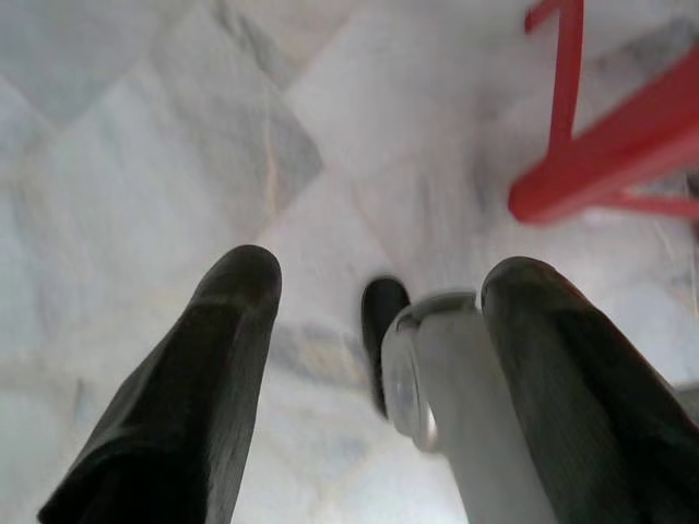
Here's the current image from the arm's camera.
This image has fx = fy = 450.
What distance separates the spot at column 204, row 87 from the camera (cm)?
Looks like 67.1 cm.
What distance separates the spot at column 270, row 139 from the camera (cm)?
Looks like 66.3 cm.
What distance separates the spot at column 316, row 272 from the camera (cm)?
Looks like 64.6 cm.
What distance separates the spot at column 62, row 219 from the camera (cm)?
Looks like 65.6 cm.
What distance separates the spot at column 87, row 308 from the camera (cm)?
Looks like 64.5 cm.
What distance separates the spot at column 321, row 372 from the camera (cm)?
Looks like 63.3 cm.
